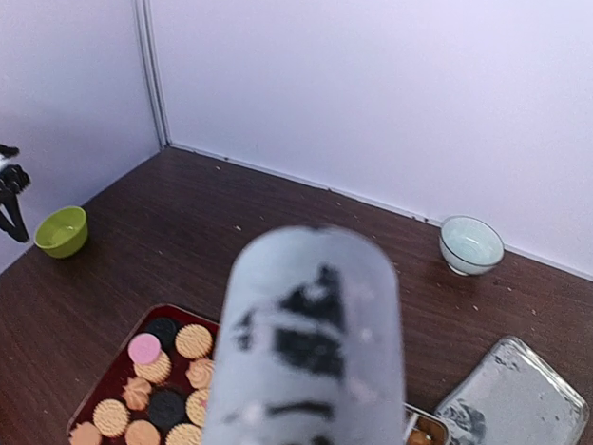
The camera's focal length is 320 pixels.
Which is farther away in this picture, point column 478, row 411 or point column 62, row 14? Reply in plain English.
Point column 62, row 14 is further.
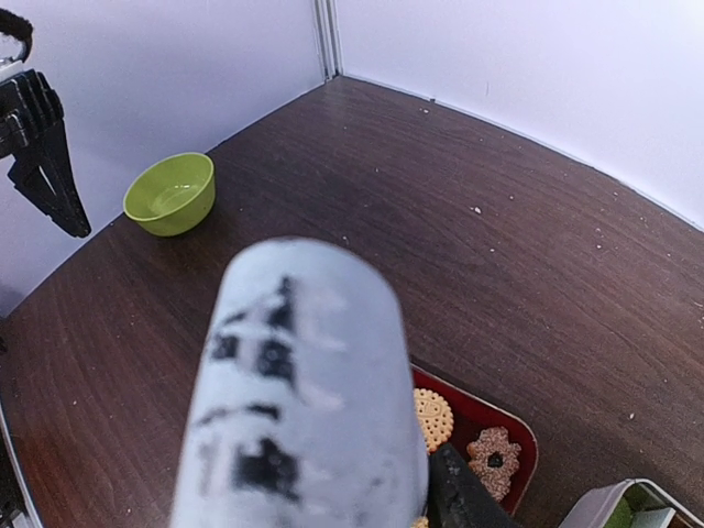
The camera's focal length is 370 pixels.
Which is farther away in this picture, point column 603, row 380 or point column 212, row 297? Reply in plain English.
Point column 212, row 297 is further.
